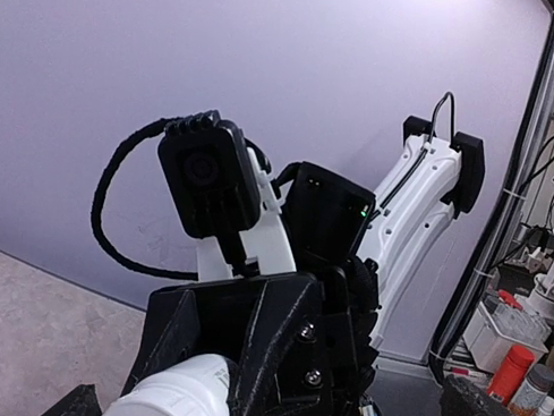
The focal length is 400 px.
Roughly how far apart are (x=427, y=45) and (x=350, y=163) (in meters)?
0.226

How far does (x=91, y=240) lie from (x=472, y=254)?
67.8cm

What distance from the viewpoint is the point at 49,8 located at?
22.44 inches

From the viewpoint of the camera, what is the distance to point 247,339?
0.130 meters

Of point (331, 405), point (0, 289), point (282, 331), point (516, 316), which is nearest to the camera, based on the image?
point (282, 331)

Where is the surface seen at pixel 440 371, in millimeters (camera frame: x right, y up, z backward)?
(300, -297, -651)

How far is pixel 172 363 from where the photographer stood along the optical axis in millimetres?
140

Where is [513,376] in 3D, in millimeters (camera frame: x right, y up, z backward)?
(418, -294, -576)

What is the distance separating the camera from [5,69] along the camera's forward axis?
60.0 centimetres

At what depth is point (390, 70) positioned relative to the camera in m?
0.573

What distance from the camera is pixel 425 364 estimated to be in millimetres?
678

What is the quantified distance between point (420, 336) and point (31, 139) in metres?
0.803

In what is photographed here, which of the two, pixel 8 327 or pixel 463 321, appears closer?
pixel 8 327

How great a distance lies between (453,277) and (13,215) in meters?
0.836

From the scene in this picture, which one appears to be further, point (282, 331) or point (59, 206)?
point (59, 206)

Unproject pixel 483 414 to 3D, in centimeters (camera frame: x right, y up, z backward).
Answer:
(4.6, -4.6, -7.3)

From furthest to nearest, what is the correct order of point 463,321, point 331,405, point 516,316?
point 516,316 > point 463,321 > point 331,405

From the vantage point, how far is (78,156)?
63.4 centimetres

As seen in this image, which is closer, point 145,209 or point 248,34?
point 248,34

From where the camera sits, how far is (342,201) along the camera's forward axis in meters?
0.256

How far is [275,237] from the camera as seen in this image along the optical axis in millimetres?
196

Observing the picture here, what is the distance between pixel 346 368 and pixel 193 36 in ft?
1.811

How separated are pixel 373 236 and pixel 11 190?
675 millimetres
